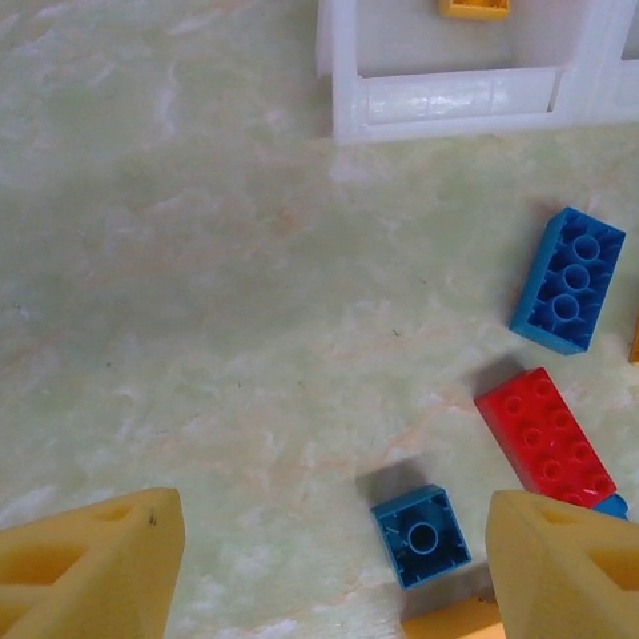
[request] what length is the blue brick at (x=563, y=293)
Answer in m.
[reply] I'd guess 0.067 meters.
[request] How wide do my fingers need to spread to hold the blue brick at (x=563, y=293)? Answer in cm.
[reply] Just about 3.5 centimeters.
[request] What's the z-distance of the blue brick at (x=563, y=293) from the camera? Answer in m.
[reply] Somewhere near 0.244 meters.
